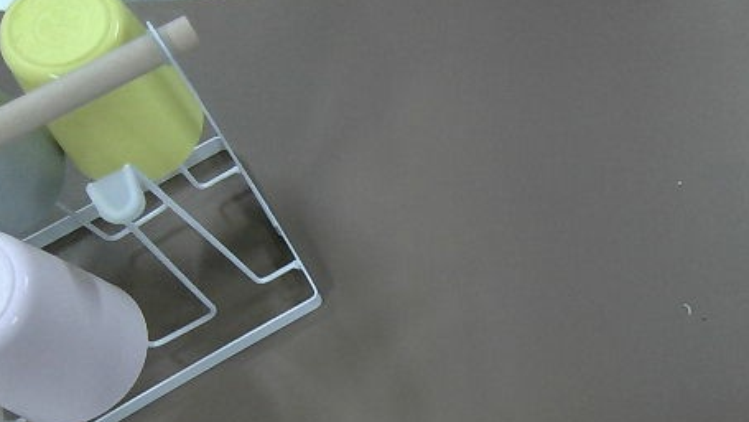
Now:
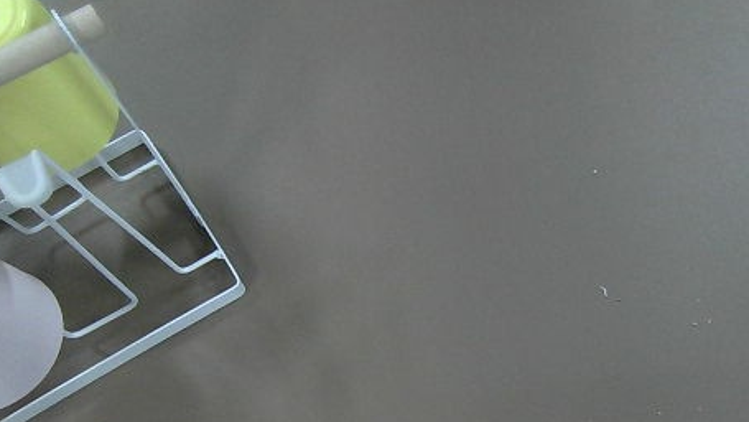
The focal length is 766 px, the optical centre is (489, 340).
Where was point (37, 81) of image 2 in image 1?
[127, 93]
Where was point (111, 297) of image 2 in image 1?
[190, 306]
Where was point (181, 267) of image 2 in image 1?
[259, 277]
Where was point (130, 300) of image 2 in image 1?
[209, 310]
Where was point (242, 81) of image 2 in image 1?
[321, 88]
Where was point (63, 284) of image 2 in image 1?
[143, 291]
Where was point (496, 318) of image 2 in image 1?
[576, 335]
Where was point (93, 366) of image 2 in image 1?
[171, 376]
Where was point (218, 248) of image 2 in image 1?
[296, 258]
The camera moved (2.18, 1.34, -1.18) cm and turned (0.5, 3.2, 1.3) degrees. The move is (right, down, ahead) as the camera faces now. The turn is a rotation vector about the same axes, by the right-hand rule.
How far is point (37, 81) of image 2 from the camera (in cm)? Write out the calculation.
Match in image 1: (127, 93)
Lens distortion: small
Corrected for the turn = (127, 93) rotated by (-0.5, -3.2, -1.3) degrees = (69, 102)
Disparity in x = 69 - 37 = 32 px
Pixels from centre = 69 - 489 = -420 px
Depth = (focal length * move right - pixels from centre * move ahead) / disparity = (766 * 2.18 - (-420) * (-1.18)) / 32 = (1669.88 - 495.6) / 32 = 1174.28 / 32 = 36.7 cm
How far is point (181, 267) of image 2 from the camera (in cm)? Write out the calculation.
Match in image 1: (259, 277)
Lens distortion: small
Corrected for the turn = (259, 277) rotated by (-0.5, -3.2, -1.3) degrees = (210, 288)
Disparity in x = 210 - 181 = 29 px
Pixels from centre = 210 - 489 = -279 px
Depth = (focal length * move right - pixels from centre * move ahead) / disparity = (766 * 2.18 - (-279) * (-1.18)) / 29 = (1669.88 - 329.22) / 29 = 1340.66 / 29 = 46.2 cm
